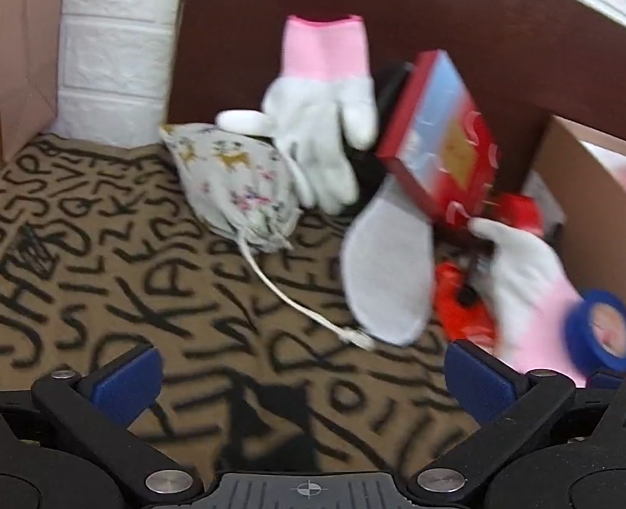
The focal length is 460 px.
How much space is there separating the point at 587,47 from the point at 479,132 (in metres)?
0.159

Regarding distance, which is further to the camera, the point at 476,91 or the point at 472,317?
the point at 476,91

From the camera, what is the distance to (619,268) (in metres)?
0.280

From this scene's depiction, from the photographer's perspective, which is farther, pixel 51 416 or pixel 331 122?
pixel 331 122

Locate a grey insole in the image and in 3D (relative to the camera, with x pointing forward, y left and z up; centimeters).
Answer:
[386, 262], at (32.2, -5.1, -0.6)

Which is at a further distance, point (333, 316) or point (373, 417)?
point (333, 316)

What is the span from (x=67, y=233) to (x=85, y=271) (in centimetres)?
4.2

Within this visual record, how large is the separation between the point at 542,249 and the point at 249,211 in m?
0.200

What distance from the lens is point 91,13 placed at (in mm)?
359

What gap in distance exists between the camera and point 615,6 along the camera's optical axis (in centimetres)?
35.9

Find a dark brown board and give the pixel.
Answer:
(411, 20)

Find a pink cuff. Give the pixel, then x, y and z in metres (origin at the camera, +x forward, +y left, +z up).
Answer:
[333, 49], at (0.358, -0.017, 0.170)

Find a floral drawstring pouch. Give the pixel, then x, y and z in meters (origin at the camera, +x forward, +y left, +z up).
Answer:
(239,181), at (0.305, 0.050, 0.049)

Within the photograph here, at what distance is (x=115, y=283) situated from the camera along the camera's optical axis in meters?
0.263

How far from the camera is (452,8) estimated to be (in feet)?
1.153

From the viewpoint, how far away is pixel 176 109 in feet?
1.335

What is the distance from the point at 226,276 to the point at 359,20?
0.237 meters

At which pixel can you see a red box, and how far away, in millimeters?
(441,144), 330 millimeters

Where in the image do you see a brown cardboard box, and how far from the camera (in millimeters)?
(621, 262), 279 millimeters

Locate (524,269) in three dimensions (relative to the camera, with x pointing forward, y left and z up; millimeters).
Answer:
(288, -142, -11)

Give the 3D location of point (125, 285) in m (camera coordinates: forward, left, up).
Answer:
(0.263, 0.113, -0.020)

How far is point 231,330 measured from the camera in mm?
254

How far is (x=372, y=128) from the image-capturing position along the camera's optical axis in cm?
32.4
